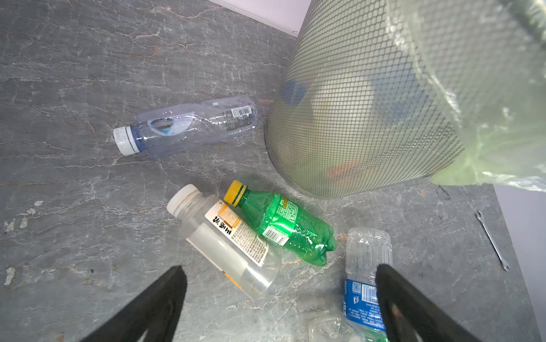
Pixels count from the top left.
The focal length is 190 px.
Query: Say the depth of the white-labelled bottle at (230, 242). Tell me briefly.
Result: Looks like 21.8 cm.
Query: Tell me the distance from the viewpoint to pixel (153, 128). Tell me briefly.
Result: Pixel (153, 128) sits about 23.2 cm away.
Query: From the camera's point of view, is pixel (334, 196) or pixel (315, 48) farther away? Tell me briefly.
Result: Pixel (334, 196) is deeper.
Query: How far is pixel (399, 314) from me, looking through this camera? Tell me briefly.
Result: Depth: 7.7 cm.
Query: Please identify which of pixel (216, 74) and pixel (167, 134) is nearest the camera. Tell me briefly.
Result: Pretty sure it's pixel (167, 134).
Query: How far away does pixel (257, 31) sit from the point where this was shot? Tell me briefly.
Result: Close to 41.3 cm.
